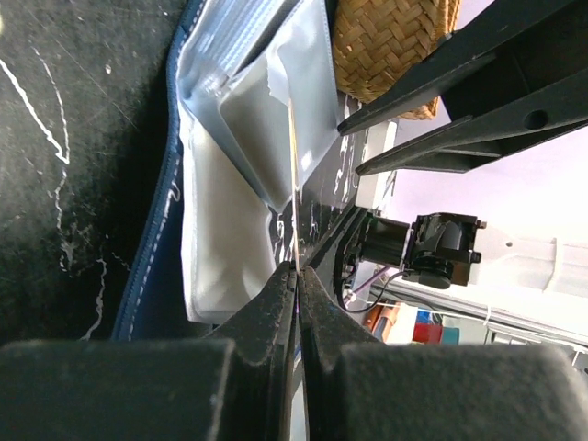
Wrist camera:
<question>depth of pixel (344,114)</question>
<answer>Approximately 32.9 centimeters</answer>
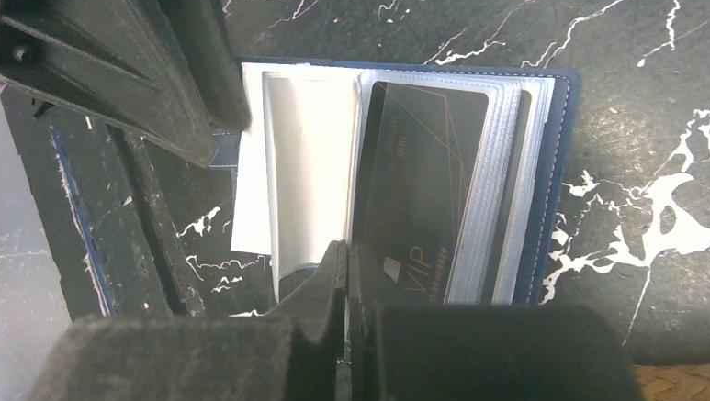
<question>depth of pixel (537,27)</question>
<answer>Approximately 15.4 centimeters</answer>
